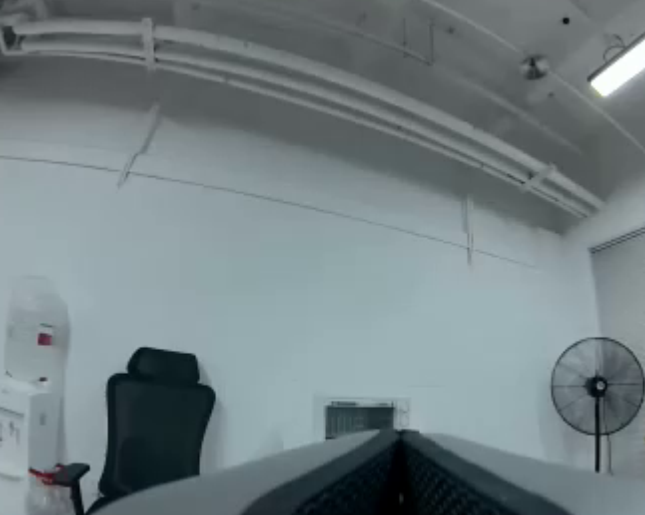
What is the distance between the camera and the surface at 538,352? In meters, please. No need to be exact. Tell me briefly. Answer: Its depth is about 2.0 meters.
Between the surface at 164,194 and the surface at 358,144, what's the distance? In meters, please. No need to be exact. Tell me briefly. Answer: approx 1.4 meters
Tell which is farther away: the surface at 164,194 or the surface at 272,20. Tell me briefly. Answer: The surface at 272,20, it's more distant.
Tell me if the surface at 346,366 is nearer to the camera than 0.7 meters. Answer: no
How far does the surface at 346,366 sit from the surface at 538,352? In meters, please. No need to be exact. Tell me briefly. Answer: Roughly 1.7 meters in a straight line.
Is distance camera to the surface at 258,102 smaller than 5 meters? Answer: yes
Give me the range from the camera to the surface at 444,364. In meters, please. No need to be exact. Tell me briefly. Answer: 1.8 meters or so.
